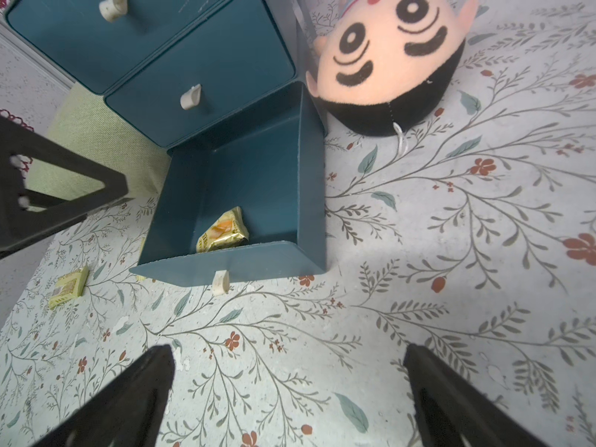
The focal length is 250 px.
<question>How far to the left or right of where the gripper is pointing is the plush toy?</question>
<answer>7.4 cm to the right</answer>
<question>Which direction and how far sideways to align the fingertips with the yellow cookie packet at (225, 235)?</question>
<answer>6.7 cm to the left</answer>
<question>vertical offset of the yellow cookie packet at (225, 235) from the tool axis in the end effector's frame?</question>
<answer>4.2 cm down</answer>
